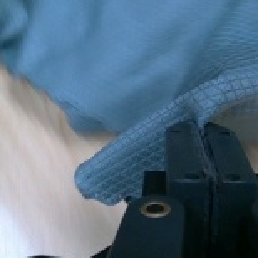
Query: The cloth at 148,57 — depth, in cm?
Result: around 17.6 cm
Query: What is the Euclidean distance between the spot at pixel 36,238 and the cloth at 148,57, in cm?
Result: around 9.6 cm
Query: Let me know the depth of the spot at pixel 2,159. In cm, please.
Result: around 17.6 cm
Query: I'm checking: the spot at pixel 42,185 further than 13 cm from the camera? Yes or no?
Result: yes
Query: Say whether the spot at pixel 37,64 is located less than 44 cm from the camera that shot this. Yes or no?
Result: yes
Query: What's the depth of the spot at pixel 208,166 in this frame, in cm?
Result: around 8.2 cm
